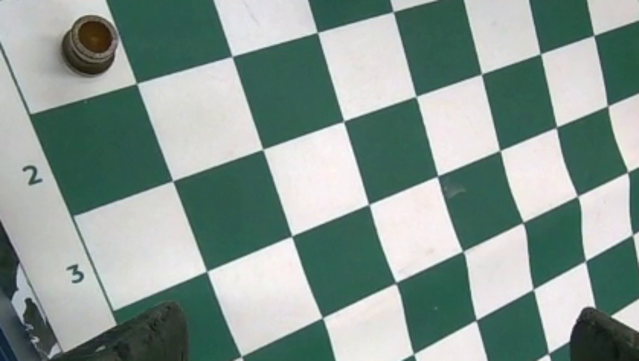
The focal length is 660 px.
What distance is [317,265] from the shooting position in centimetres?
27.5

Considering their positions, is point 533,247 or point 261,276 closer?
point 261,276

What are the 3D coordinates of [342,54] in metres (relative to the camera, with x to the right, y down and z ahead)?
(0.010, -0.052, 0.278)

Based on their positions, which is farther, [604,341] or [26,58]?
[26,58]

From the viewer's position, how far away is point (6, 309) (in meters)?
0.213

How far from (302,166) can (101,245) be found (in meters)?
0.082

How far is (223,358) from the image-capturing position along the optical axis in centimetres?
26.1

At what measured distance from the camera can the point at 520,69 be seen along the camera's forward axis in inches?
12.33

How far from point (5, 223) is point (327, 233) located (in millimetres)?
118

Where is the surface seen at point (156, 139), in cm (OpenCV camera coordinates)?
(-5.9, -1.4, 25.0)

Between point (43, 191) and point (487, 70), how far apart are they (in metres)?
0.193

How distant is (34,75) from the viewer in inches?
9.26

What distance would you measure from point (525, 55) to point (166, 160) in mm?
174

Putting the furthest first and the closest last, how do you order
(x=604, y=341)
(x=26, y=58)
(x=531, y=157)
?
1. (x=531, y=157)
2. (x=26, y=58)
3. (x=604, y=341)

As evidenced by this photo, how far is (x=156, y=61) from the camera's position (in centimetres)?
25.0

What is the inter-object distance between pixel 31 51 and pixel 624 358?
0.209 meters

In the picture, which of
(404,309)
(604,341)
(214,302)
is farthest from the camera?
(404,309)

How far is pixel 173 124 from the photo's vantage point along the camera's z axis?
252 mm

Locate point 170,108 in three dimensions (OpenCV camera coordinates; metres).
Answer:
(-0.054, -0.026, 0.252)

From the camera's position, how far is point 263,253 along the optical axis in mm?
266

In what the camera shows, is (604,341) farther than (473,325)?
No

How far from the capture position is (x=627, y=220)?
0.343 meters
